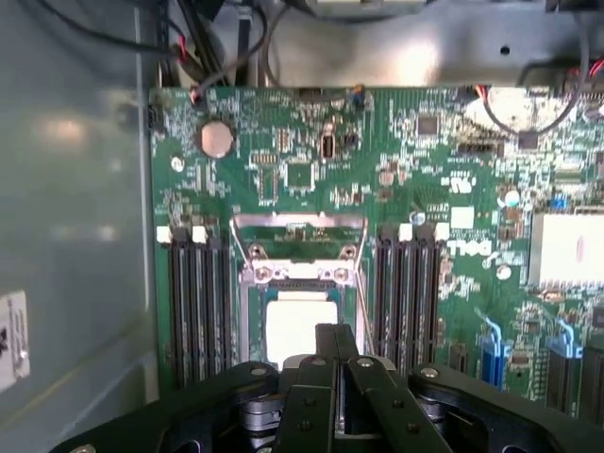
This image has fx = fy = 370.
Input: Which is farther out, the point at (108, 350) or the point at (507, 256)? Reply in plain English.
Output: The point at (507, 256) is further.
Input: Straight-line distance, the point at (473, 269) to the point at (272, 24) in inches? Reply in plain English.
Output: That's roughly 7.3 in.
Input: how far away is the point at (576, 226) from the camera in this shot
(Unit: inches) Reply in plain English.
Output: Around 8.1 in.
Input: What's the z-distance of the point at (126, 30) from the camera in inches? Reply in plain English.
Output: Depth: 7.7 in.
Input: Tell me the distance from the viewpoint to the point at (473, 269). (Unit: inches) Reply in plain English.
Output: Its depth is about 8.7 in.
Input: How far is the point at (241, 301) from me, looking through this camera in inches? Reply in plain English.
Output: The camera is 8.8 in from the point at (241, 301).
